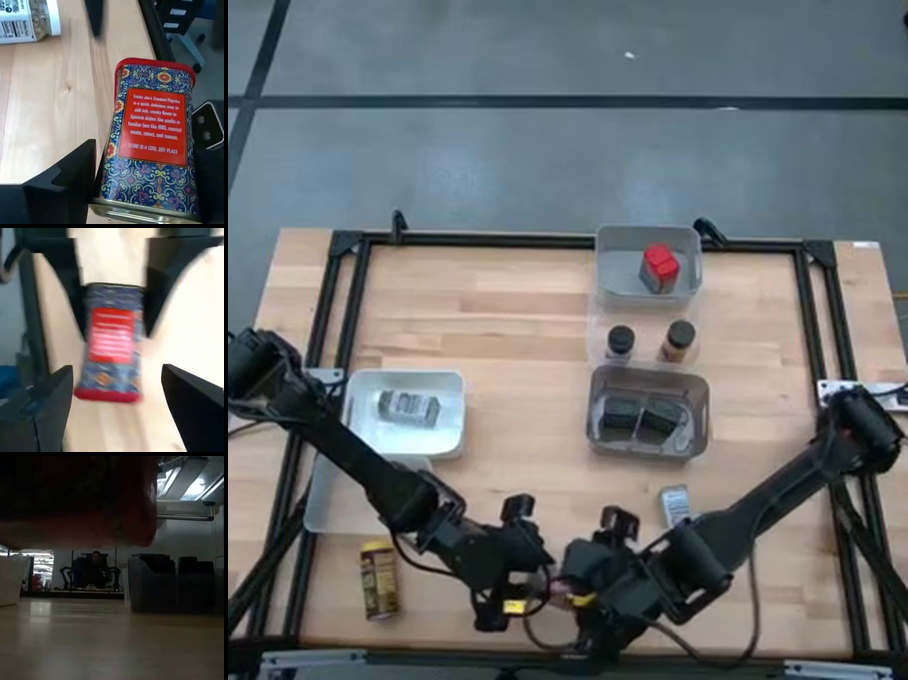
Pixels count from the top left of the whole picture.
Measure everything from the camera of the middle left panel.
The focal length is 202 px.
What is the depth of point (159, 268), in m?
0.134
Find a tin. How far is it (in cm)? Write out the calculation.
Position in the image: (110, 346)
Edges: (107, 401), (116, 284)
Span in the image = sqrt((116 - 107)^2 + (401 - 284)^2) = 117 px
True span: about 8.0 cm
Distance from the camera = focal length * true span / span in the image = 202 * 8.0 / 117 = 13.8 cm
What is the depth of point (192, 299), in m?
0.250
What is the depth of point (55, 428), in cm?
7.6
